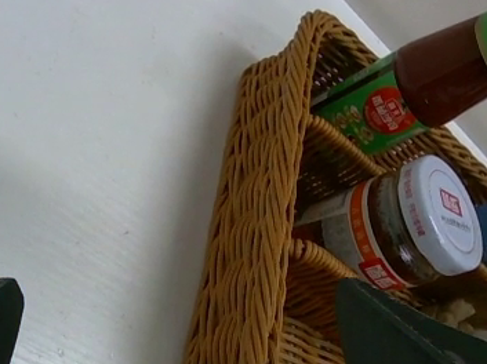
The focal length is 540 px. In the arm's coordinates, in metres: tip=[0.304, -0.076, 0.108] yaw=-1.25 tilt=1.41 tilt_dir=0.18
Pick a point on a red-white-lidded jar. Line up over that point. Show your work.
Red-white-lidded jar: at (403, 226)
Going straight down, the gripper lands at: (28, 358)
Offset right in the picture ≈ 0.137 m
Offset up in the picture ≈ 0.065 m
Picture right, in the arm's axes = (cos(yaw), sin(yaw)) = (cos(-1.25), sin(-1.25)) = (0.315, -0.949)
Picture up, in the arm's axes = (-sin(yaw), cos(yaw)) = (0.949, 0.315)
Move = offset right × picture right + offset up × picture up = 0.137 × (0.315, -0.949) + 0.065 × (0.949, 0.315) = (0.105, -0.110) m
Goal = tip + move = (0.304, -0.076) + (0.105, -0.110) = (0.409, -0.186) m
Length of the move = √(0.105² + (-0.110)²) = 0.152 m
Lined up to begin with (within 0.02 m)? 0.152 ≥ 0.02, so no
